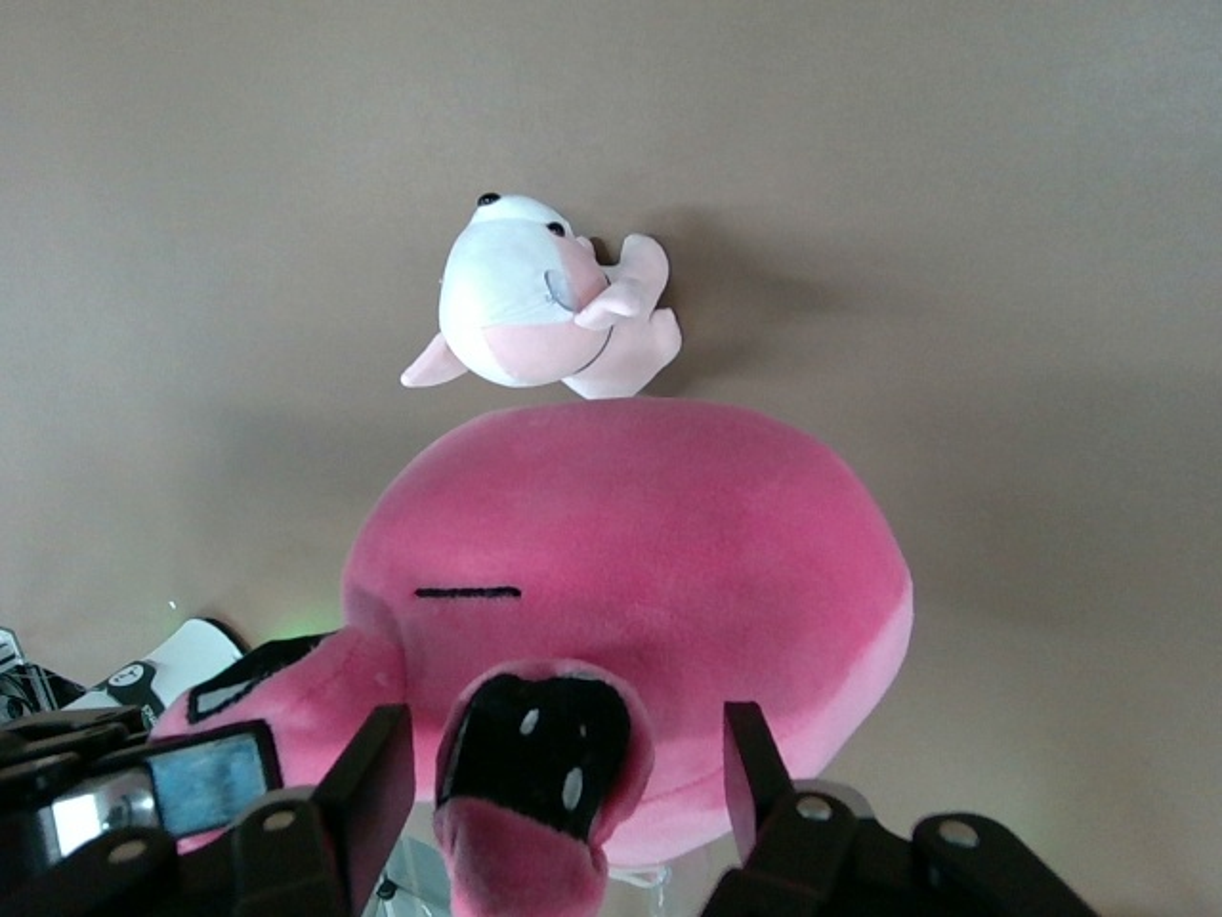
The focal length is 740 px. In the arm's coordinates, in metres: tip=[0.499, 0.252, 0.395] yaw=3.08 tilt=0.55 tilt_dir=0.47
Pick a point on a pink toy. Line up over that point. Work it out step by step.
Pink toy: pixel (583, 574)
Spot straight below the gripper: (567, 730)
Error right in the image ≈ -0.015 m, after correcting for the viewing angle (in raw pixels, the point is right of the landing spot)
Error up in the image ≈ 0.017 m
Image right, in the arm's axes = (cos(yaw), sin(yaw)) = (cos(3.08), sin(3.08)) = (-0.998, 0.062)
Image up, in the arm's axes = (-sin(yaw), cos(yaw)) = (-0.062, -0.998)
Move = error right · image right + error up · image up = -0.015 · (-0.998, 0.062) + 0.017 · (-0.062, -0.998) = (0.014, -0.018) m
Target = tip + move = (0.499, 0.252) + (0.014, -0.018) = (0.513, 0.234) m
Distance to move = √(0.014² + (-0.018)²) = 0.023 m
Lined up before moving (within 0.02 m)? 0.023 ≥ 0.02, so no
